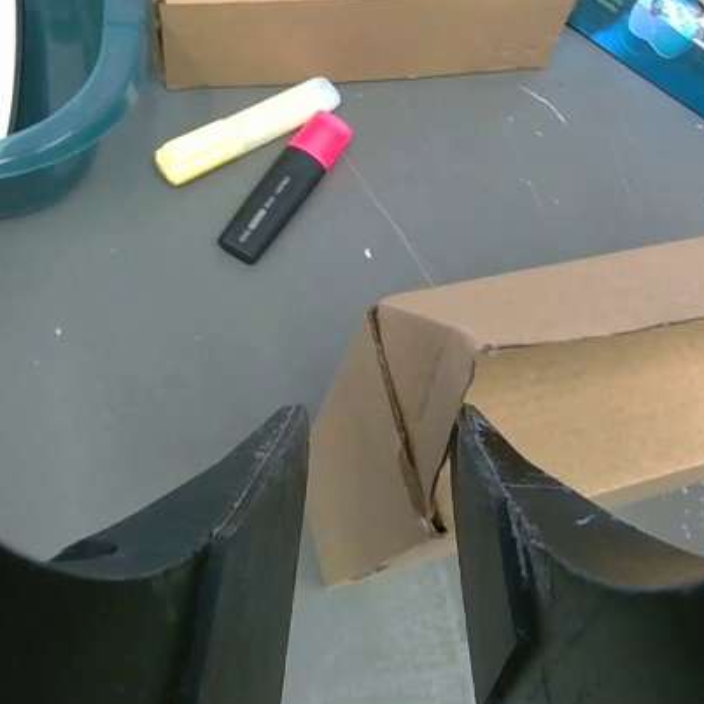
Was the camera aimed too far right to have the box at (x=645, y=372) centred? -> no
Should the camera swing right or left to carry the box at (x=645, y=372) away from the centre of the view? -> left
